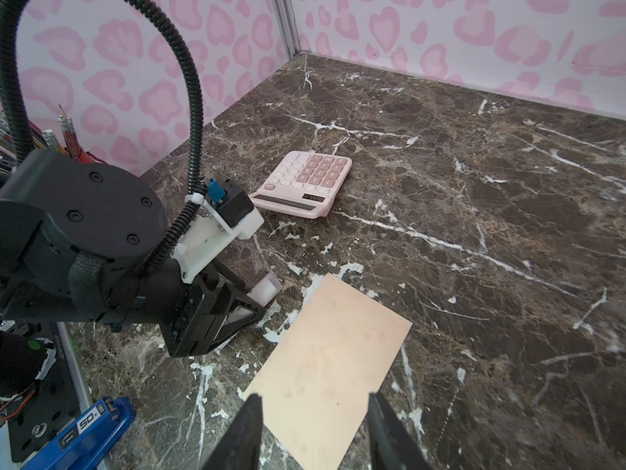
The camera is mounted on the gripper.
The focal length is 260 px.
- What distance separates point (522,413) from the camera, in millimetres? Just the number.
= 222
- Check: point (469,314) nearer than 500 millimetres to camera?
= Yes.
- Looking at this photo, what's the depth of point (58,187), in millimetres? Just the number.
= 130
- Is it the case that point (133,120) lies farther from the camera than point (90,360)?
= Yes.
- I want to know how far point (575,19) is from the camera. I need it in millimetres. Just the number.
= 354
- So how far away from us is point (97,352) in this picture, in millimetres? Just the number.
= 348
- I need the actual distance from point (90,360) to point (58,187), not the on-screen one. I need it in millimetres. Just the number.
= 322
